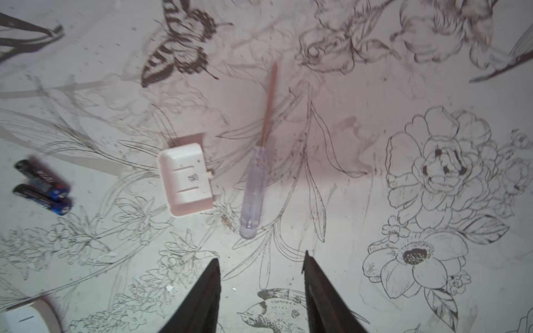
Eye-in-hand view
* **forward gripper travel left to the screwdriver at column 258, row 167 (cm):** 8.8
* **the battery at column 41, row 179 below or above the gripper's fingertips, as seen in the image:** above
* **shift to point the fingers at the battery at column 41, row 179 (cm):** left by 18.4, up by 0.4
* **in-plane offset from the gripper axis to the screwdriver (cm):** left by 0.1, up by 0.7
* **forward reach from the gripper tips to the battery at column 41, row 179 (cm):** 7.5
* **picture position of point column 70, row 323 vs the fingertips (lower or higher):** lower
